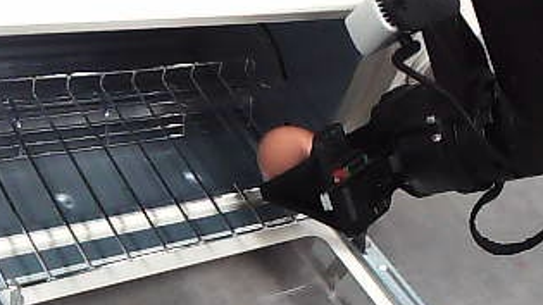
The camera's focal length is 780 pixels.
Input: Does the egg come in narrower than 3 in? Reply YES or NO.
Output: YES
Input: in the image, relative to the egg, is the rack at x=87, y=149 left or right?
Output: left
